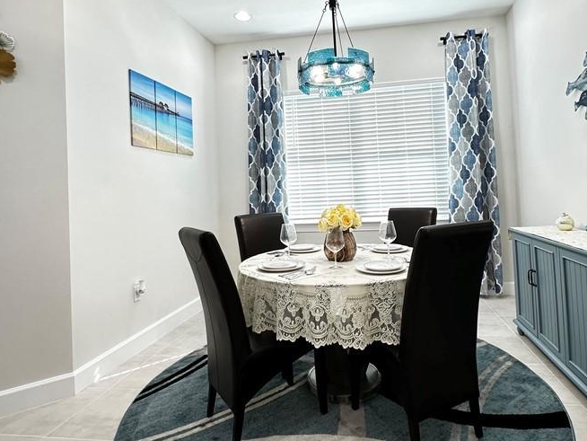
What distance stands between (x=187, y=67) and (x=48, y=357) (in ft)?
8.92

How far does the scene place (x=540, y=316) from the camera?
2450 mm

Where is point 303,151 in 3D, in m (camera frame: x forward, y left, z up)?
(4.38, -0.14, 0.80)

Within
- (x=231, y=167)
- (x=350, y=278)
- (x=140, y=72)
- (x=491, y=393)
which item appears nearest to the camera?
(x=350, y=278)

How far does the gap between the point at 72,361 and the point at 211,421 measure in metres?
1.04

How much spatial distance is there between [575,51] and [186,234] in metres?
2.80

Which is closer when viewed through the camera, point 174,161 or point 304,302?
point 304,302

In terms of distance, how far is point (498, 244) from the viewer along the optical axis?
382 cm

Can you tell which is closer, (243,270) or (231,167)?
(243,270)

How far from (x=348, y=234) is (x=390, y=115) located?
236 cm

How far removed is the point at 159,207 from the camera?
137 inches

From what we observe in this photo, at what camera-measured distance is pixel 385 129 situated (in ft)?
13.5

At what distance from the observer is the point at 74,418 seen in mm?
2300

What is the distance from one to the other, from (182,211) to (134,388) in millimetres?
1680

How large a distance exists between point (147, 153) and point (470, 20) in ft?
11.3

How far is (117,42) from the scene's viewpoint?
2914 millimetres

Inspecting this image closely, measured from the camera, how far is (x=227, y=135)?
14.7 ft

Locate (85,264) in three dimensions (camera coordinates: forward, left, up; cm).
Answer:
(267, 131, -26)

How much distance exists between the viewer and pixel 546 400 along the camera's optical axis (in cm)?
206

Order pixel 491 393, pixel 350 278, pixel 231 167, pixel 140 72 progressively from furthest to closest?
pixel 231 167, pixel 140 72, pixel 491 393, pixel 350 278

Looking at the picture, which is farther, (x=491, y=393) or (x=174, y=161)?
(x=174, y=161)

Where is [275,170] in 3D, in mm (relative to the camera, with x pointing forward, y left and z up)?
(4260, 180, 571)

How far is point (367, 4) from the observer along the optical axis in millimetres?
3454
